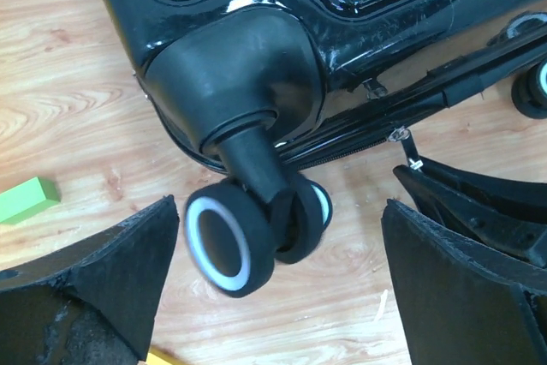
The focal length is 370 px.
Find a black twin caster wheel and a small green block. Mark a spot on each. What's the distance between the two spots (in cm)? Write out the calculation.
Black twin caster wheel: at (242, 235), depth ≈ 15.1 cm
Small green block: at (15, 205), depth ≈ 34.2 cm
Offset in the image plane ≈ 23.4 cm
Depth offset = 34.2 - 15.1 = 19.1 cm
Straight-line distance = √(offset in the image plane² + depth offset²) = √(23.4² + 19.1²) = 30.2 cm
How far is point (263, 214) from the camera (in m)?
0.156
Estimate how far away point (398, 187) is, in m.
0.377
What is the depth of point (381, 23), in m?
0.162
